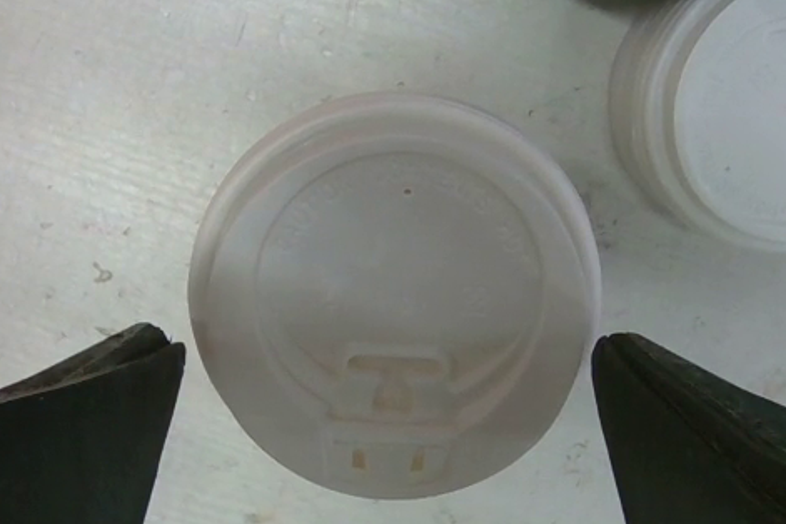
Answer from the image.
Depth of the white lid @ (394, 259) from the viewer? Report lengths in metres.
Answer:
In this image, the depth of the white lid @ (394, 259) is roughly 0.15 m.
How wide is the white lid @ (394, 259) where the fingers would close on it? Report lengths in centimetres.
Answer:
The physical width of the white lid @ (394, 259) comes out to 8 cm.
